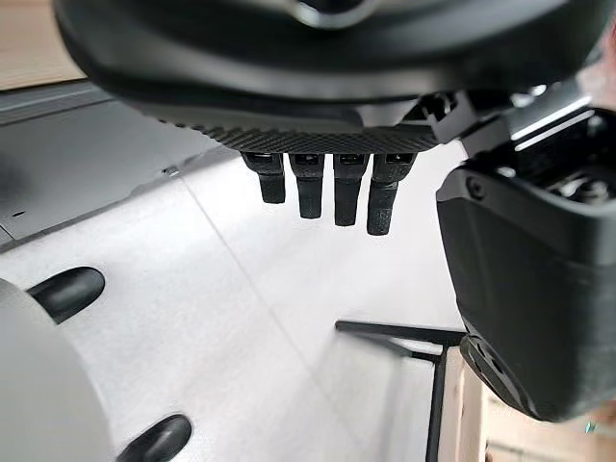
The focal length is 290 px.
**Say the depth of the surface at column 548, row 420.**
7.2 centimeters.

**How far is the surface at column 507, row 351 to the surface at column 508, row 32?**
6.7 centimeters.

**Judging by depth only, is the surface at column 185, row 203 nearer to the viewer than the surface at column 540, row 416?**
No.

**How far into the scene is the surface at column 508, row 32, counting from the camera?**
4.1 centimeters.

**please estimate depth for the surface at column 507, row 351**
7.2 centimeters.

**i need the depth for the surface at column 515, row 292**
6.2 centimeters.

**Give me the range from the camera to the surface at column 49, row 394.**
19.1 centimeters.

